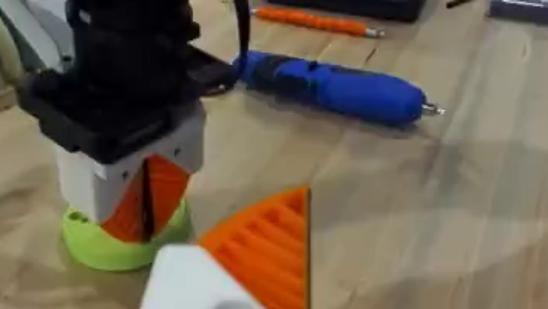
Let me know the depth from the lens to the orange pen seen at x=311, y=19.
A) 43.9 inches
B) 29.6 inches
B) 29.6 inches
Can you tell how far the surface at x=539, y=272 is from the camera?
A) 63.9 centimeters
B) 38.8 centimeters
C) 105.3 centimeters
B) 38.8 centimeters
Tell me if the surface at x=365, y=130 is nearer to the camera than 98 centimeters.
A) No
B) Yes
B) Yes
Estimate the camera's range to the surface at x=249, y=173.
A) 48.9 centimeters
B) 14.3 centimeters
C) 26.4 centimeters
A) 48.9 centimeters
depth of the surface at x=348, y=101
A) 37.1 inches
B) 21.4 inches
B) 21.4 inches
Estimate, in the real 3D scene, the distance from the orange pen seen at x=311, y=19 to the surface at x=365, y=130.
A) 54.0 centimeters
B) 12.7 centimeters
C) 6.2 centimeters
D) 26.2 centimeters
D) 26.2 centimeters
